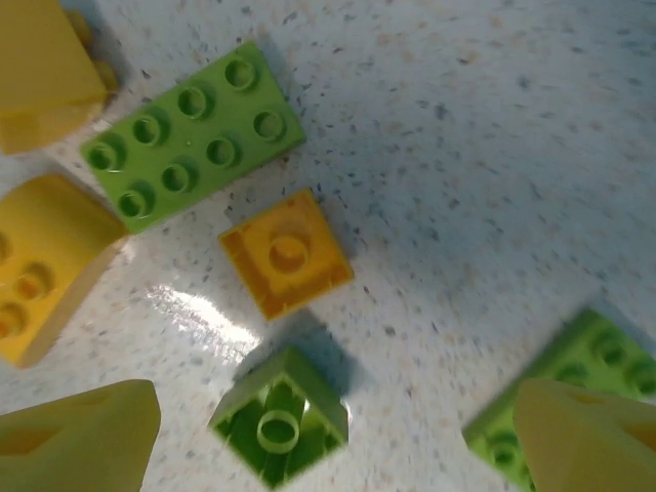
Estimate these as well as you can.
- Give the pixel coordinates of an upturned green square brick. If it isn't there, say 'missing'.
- (282,425)
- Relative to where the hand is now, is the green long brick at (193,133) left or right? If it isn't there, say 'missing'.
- left
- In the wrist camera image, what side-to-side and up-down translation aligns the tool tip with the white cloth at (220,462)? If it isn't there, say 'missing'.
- missing
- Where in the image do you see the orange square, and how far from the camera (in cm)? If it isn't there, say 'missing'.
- (287,252), 12.7cm
